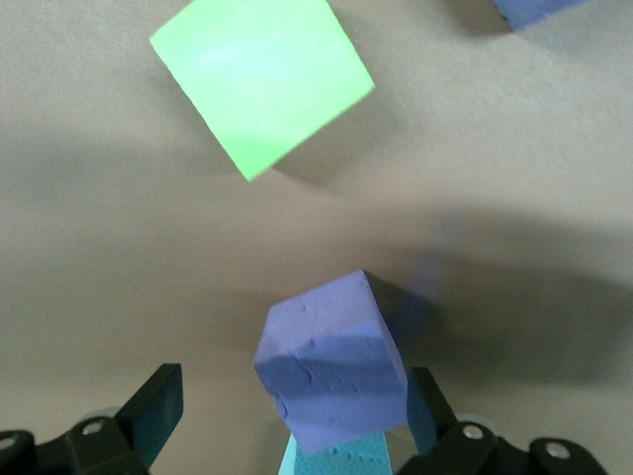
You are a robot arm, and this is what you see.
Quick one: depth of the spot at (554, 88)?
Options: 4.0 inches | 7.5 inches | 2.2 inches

7.5 inches

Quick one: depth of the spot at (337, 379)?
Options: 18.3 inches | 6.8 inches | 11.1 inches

6.8 inches

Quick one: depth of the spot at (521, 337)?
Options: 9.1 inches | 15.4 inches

9.1 inches

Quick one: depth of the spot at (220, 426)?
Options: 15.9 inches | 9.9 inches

9.9 inches

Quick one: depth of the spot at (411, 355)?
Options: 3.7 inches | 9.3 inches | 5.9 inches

9.3 inches

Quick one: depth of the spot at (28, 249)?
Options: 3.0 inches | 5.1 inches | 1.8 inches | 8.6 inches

8.6 inches

